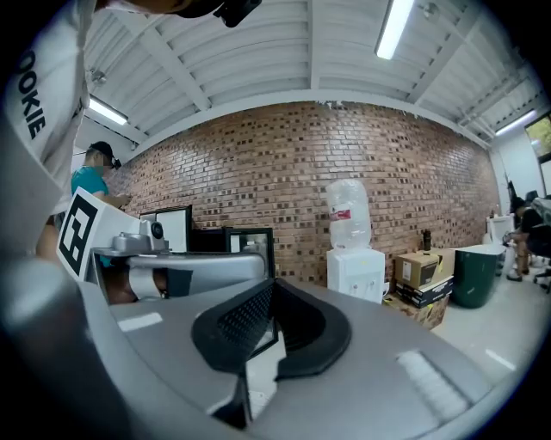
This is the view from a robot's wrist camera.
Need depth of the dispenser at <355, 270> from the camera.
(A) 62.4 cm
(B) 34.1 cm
A
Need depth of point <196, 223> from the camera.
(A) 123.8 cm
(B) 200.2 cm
A
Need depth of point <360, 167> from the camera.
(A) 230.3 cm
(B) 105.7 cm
B
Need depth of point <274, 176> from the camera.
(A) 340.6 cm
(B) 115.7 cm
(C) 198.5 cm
B
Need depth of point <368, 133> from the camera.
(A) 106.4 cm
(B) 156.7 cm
A
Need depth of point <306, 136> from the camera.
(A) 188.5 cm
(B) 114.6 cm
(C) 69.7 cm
B
